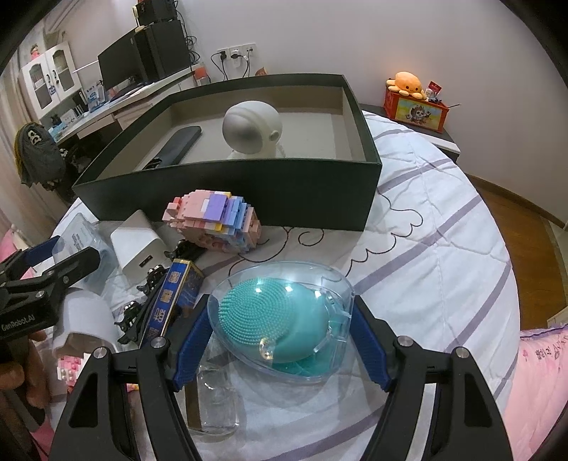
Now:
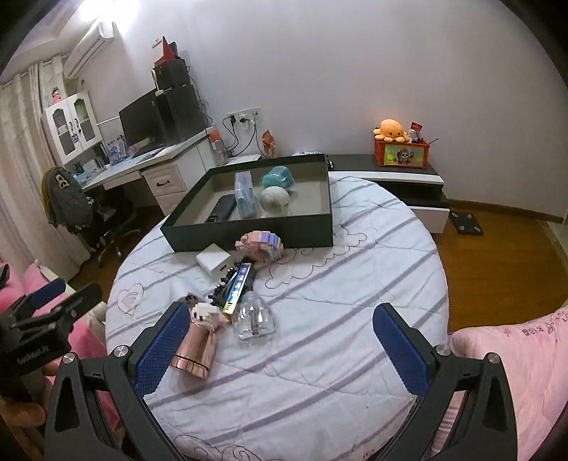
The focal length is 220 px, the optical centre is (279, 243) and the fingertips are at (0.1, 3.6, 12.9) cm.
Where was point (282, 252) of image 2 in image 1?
[256, 238]
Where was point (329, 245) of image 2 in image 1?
[358, 228]
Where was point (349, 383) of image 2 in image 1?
out of view
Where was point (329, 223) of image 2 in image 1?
[362, 180]
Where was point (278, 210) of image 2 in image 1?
[256, 147]
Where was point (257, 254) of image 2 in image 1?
[203, 239]
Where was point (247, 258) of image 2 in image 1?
[187, 244]
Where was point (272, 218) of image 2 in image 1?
[245, 162]
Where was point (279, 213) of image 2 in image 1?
[259, 153]
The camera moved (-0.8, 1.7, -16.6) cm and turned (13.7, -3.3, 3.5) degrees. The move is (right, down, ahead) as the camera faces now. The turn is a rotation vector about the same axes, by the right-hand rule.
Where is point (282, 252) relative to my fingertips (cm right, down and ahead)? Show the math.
Match in image 1: (256, 238)
Lens distortion: small
With the camera's turn undone = (256, 238) rotated by (-13.7, 3.3, -3.5) degrees = (270, 292)
Shift in y = 292 - 252 = 40 px
Pixels from centre = 292 - 243 = 49 px
Depth = (focal length * move down - pixels from centre * move ahead) / shift = (220 * 1.7 - 49 * (-16.6)) / 40 = (374 - (-813.4)) / 40 = 1187.4 / 40 = 29.7 cm
Right of the camera = (x - centre x) * depth / focal length = (282 - 279) * 29.7 / 220 = 0.4 cm
Down from the camera = (y - centre y) * depth / focal length = (252 - 243) * 29.7 / 220 = 1.2 cm
From the fingertips = (right, down, depth) - fingertips = (0.4, 1.2, 29.7) - (0.1, 3.6, 12.9) = (0.3, -2.4, 16.8) cm
Between the fingers? no
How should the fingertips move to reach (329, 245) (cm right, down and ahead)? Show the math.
Match in image 1: (358, 228)
Lens distortion: small
With the camera's turn undone = (358, 228) rotated by (-13.7, 3.3, -3.5) degrees = (374, 276)
Shift in x = 374 - 329 = 45 px
Pixels from centre = 374 - 279 = 95 px
Depth = (focal length * move right - pixels from centre * move ahead) / shift = (220 * (-0.8) - 95 * (-16.6)) / 45 = (-176 - (-1577)) / 45 = 1401 / 45 = 31.1 cm
Right of the camera = (x - centre x) * depth / focal length = (329 - 279) * 31.1 / 220 = 7.1 cm
Down from the camera = (y - centre y) * depth / focal length = (245 - 243) * 31.1 / 220 = 0.3 cm
From the fingertips = (right, down, depth) - fingertips = (7.1, 0.3, 31.1) - (0.1, 3.6, 12.9) = (7.0, -3.3, 18.2) cm
Between the fingers? no
